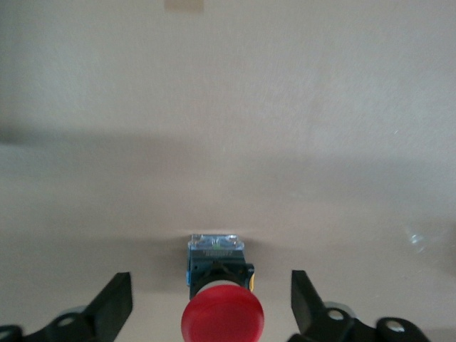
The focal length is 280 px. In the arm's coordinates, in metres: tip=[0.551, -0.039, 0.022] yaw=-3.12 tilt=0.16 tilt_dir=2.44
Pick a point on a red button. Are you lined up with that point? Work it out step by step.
Red button: at (221, 316)
Where the gripper would land: (212, 278)
Error right in the image ~ 0.002 m
Error up in the image ~ 0.007 m, after correcting for the viewing angle (in raw pixels, the point is below the landing spot)
Image right, in the arm's axes = (cos(yaw), sin(yaw)) = (cos(-3.12), sin(-3.12)) = (-1.000, -0.022)
Image up, in the arm's axes = (-sin(yaw), cos(yaw)) = (0.022, -1.000)
Move = error right * image right + error up * image up = 0.002 * (-1.000, -0.022) + 0.007 * (0.022, -1.000) = (-0.002, -0.007) m
New position = tip + move = (0.551, -0.039) + (-0.002, -0.007) = (0.549, -0.046) m
Length of the move = sqrt((-0.002)**2 + (-0.007)**2) = 0.007 m
Lined up (within 0.02 m)? 0.007 < 0.02, so yes
